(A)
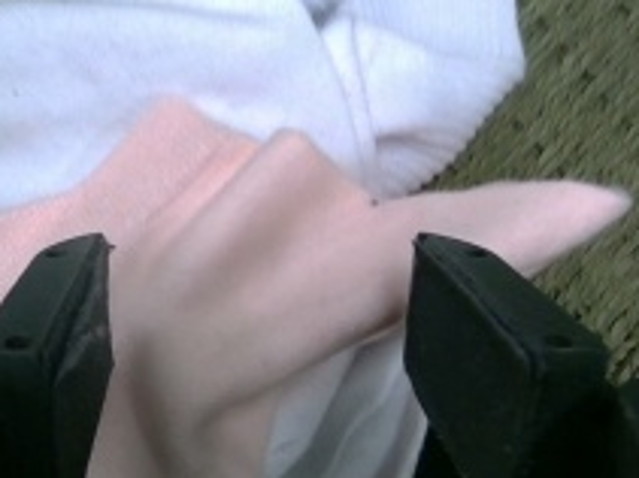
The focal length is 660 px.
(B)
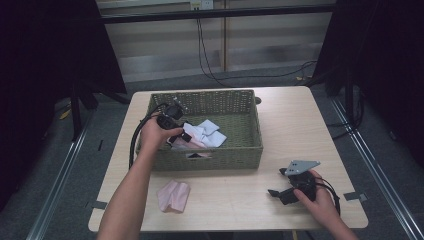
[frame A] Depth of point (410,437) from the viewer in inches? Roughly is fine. 6 in
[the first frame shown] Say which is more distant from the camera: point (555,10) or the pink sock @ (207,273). point (555,10)
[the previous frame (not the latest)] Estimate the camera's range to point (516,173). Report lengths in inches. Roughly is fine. 8 in
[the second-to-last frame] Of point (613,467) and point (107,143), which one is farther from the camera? point (107,143)
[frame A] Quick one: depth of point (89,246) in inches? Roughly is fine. 4 in
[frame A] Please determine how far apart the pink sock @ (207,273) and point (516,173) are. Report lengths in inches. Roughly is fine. 5 in
